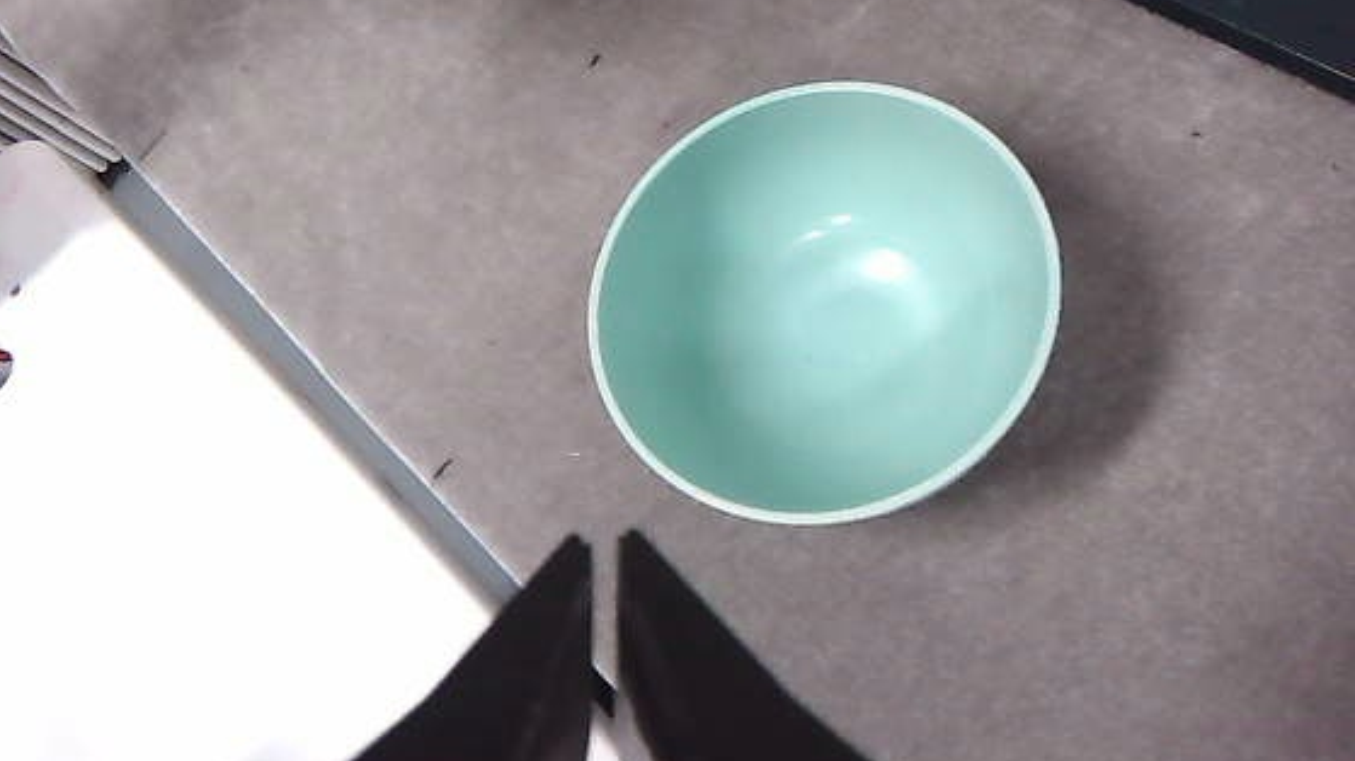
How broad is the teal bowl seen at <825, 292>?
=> From the image, the width of the teal bowl seen at <825, 292> is estimated at 12.9 centimeters.
